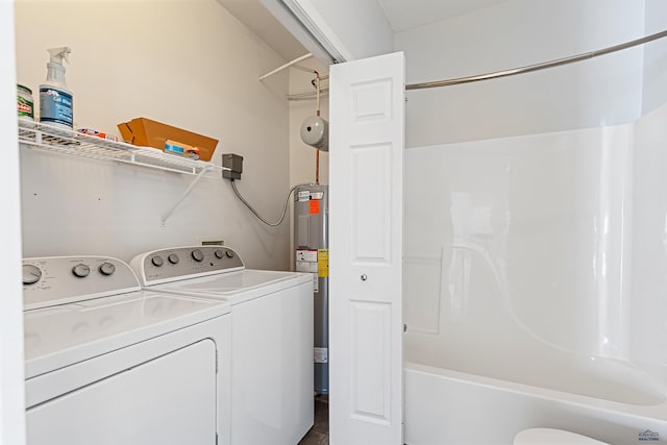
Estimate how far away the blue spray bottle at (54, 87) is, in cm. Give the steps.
Opposite edges: (57, 47), (57, 125)
Physical size ≈ 26.0 cm
Apparent size = 125 - 47 = 78 px
Focal length ≈ 310 px
Depth = focal length × physical size / apparent size = 310 × 26.0 / 78 = 103.3 cm
